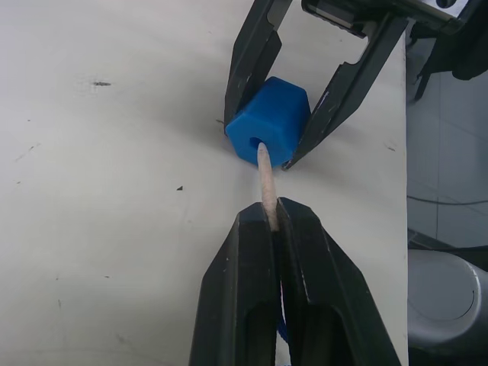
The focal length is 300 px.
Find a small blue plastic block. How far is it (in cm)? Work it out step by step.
Position in the image: (273, 118)
Edges: (241, 110), (300, 135)
Apparent size = √((300 - 241)² + (135 - 110)²) = 64 px
Physical size ≈ 2.9 cm
Depth = focal length · physical size / apparent size = 300 · 2.9 / 64 = 13.6 cm
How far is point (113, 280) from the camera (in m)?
0.108
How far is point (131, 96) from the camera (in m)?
0.157
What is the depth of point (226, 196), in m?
0.137
